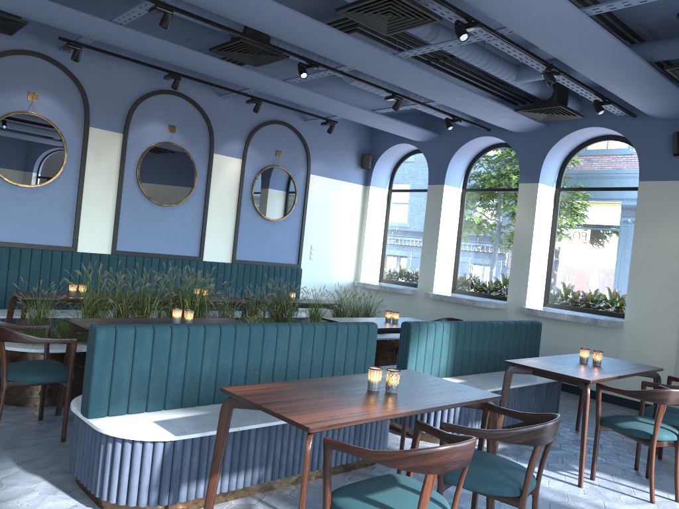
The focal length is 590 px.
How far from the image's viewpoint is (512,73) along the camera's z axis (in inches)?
255

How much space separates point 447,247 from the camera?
9.32m

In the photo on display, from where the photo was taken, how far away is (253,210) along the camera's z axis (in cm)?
884

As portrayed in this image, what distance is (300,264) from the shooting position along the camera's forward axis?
9.50m

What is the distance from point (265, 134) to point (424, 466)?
7.30 meters

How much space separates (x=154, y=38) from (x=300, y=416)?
191 inches

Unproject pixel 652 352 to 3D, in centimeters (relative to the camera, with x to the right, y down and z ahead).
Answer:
(360, 113, 677)

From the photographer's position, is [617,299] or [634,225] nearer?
[634,225]

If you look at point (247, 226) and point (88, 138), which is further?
point (247, 226)

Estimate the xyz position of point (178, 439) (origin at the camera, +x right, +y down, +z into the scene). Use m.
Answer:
(-0.83, 0.96, 3.03)

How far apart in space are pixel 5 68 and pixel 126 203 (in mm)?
1989

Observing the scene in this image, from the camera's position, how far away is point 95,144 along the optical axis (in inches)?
284

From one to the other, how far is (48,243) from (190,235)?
1.85 metres

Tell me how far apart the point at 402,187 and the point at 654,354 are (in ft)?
16.5

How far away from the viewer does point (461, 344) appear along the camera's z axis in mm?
5397

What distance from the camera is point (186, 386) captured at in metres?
3.53

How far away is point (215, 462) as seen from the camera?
9.50 ft

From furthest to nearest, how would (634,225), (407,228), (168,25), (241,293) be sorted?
(407,228) → (241,293) → (634,225) → (168,25)

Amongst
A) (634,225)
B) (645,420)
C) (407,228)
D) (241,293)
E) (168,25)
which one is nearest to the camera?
(645,420)

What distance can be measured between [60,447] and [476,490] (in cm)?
274

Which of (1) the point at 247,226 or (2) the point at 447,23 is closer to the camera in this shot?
(2) the point at 447,23

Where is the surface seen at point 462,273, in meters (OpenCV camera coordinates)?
(1.96, 0.30, 9.36)

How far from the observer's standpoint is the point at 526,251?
316 inches
